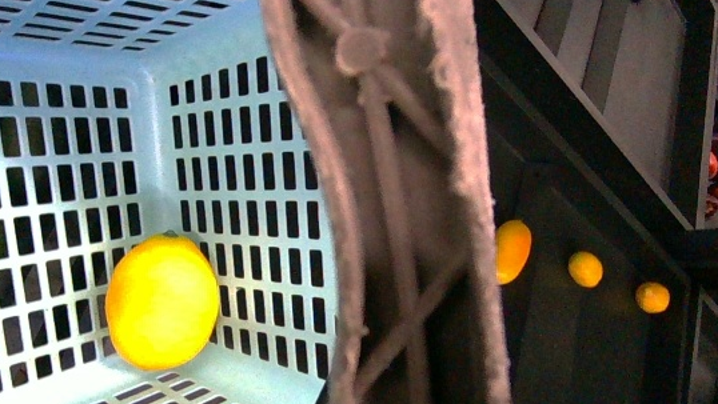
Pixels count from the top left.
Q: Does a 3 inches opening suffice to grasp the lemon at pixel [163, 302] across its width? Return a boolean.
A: True
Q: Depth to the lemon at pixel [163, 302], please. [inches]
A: 11.7
